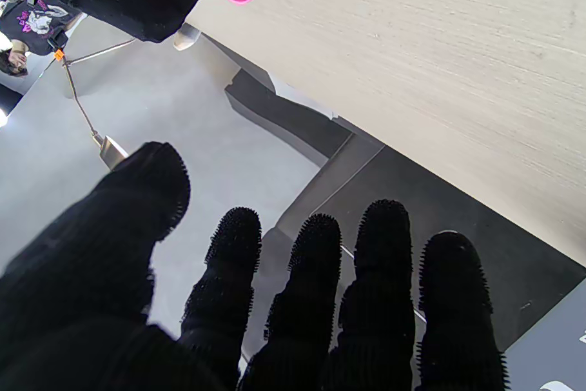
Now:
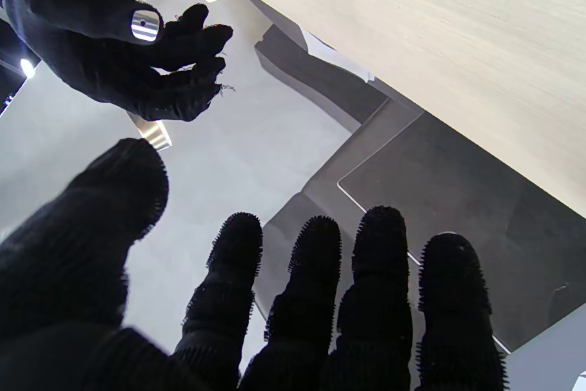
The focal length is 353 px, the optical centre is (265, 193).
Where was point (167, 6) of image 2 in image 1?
[140, 55]
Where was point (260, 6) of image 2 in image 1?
[228, 53]
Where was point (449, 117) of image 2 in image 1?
[406, 150]
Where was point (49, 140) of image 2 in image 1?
[20, 187]
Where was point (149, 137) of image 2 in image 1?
hidden
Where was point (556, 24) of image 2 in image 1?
[478, 68]
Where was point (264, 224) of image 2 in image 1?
hidden
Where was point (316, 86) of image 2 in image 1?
[284, 125]
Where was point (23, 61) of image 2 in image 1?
out of view
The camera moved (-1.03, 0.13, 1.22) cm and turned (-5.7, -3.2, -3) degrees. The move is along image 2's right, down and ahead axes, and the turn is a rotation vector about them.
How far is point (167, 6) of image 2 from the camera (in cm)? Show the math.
Match in image 1: (140, 55)
Lens distortion: small
Corrected for the turn = (140, 55) rotated by (5.7, 3.2, 3) degrees = (165, 10)
Parallax in y = 10 − 6 = 4 px, too small to triangulate
Depth by eye ≈ 85.1 cm
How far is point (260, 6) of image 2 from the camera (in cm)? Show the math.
Match in image 1: (228, 53)
Lens distortion: small
Corrected for the turn = (228, 53) rotated by (5.7, 3.2, 3) degrees = (255, 10)
Parallax in x = 255 − 260 = -5 px, too small to triangulate
Depth by eye ≈ 77.2 cm
